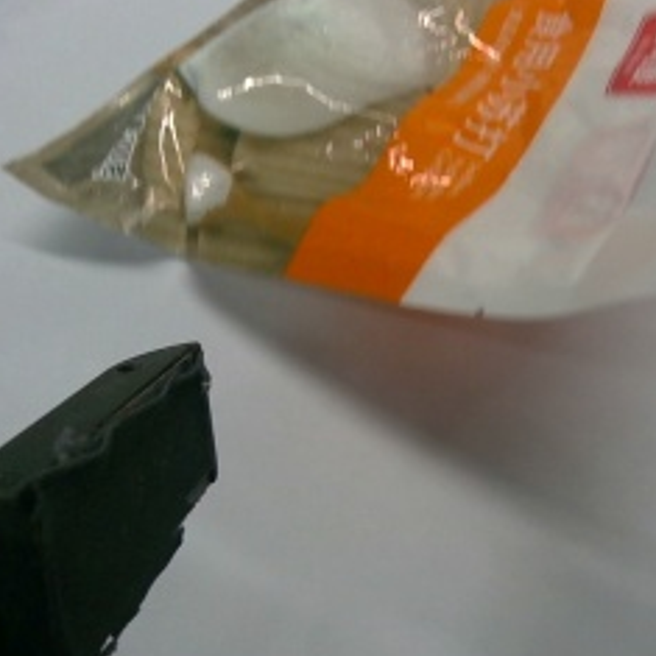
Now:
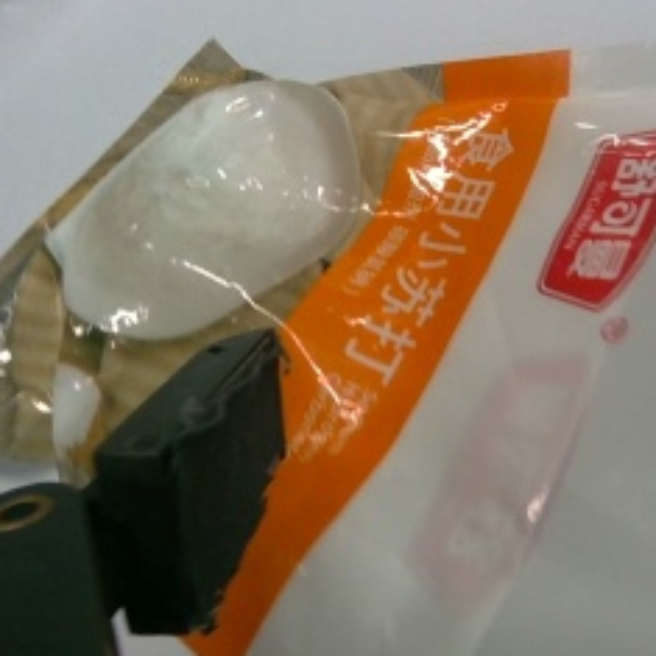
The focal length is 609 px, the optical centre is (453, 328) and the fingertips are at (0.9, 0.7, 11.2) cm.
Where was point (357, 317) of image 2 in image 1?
[458, 122]
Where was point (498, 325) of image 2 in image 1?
[576, 116]
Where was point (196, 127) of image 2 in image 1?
[305, 2]
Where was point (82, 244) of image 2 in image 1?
[218, 68]
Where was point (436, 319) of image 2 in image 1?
[523, 122]
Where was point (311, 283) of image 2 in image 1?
[416, 101]
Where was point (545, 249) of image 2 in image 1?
[608, 75]
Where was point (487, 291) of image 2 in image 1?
[564, 101]
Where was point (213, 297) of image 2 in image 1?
[330, 108]
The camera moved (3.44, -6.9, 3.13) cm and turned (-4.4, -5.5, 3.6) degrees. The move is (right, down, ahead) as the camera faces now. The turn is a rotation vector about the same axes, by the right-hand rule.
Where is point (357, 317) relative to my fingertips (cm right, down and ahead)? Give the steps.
Same point in image 1: (458, 122)
Lens distortion: small
Without the rotation = (458, 122) rotated by (4.4, 5.5, -3.6) degrees = (503, 66)
Shift in y = 66 − 317 = -251 px
Pixels from centre = 66 − 328 = -262 px
Depth = (focal length × move down − pixels from centre × move ahead) ÷ shift = (609 × (-6.9) − (-262) × 3.13) ÷ (-251) = (-4202.1 − (-820.06)) ÷ (-251) = -3382.04 ÷ (-251) = 13.5 cm
Right of the camera = (x − centre x) × depth ÷ focal length = (357 − 453) × 13.5 ÷ 609 = -2.1 cm
Down from the camera = (y − centre y) × depth ÷ focal length = (317 − 328) × 13.5 ÷ 609 = -0.2 cm
From the fingertips = (right, down, depth) − fingertips = (-2.1, -0.2, 13.5) − (0.9, 0.7, 11.2) = (-3.0, -0.9, 2.3) cm
If I closed now, would that point be between the fingertips? no
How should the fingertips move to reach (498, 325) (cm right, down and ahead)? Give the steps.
Same point in image 1: (576, 116)
Lens distortion: small
Without the rotation = (576, 116) rotated by (4.4, 5.5, -3.6) degrees = (627, 46)
Shift in y = 46 − 325 = -279 px
Pixels from centre = 46 − 328 = -282 px
Depth = (focal length × move down − pixels from centre × move ahead) ÷ shift = (609 × (-6.9) − (-282) × 3.13) ÷ (-279) = (-4202.1 − (-882.66)) ÷ (-279) = -3319.44 ÷ (-279) = 11.9 cm
Right of the camera = (x − centre x) × depth ÷ focal length = (498 − 453) × 11.9 ÷ 609 = 0.9 cm
Down from the camera = (y − centre y) × depth ÷ focal length = (325 − 328) × 11.9 ÷ 609 = -0.1 cm
From the fingertips = (right, down, depth) − fingertips = (0.9, -0.1, 11.9) − (0.9, 0.7, 11.2) = (0.0, -0.8, 0.7) cm
If I closed now, would that point be between the fingertips? maybe
